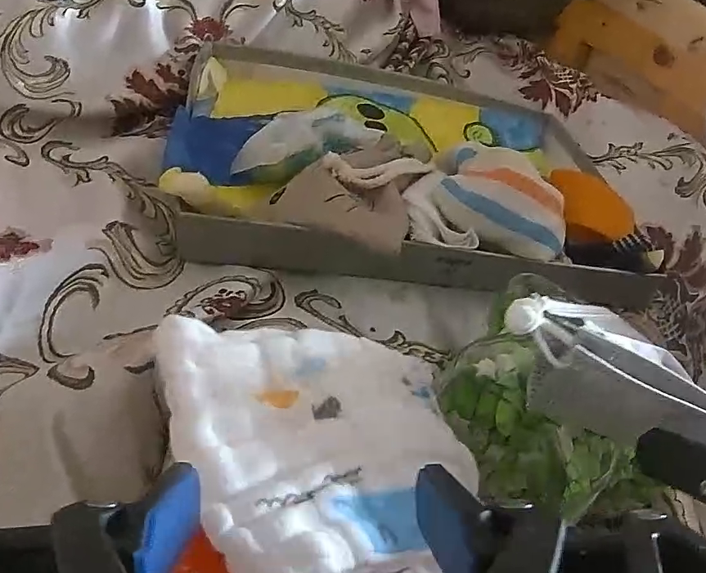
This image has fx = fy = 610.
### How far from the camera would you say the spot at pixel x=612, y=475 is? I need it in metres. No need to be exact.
0.25 m

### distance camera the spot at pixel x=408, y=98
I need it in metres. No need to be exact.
0.56 m

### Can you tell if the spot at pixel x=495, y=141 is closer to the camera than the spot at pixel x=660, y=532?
no

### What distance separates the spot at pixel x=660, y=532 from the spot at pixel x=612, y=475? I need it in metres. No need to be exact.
0.18 m

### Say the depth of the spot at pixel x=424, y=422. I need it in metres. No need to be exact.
0.22 m

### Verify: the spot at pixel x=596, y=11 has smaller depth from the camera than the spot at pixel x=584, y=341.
no

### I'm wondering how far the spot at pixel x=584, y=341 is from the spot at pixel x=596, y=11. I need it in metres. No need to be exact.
0.66 m

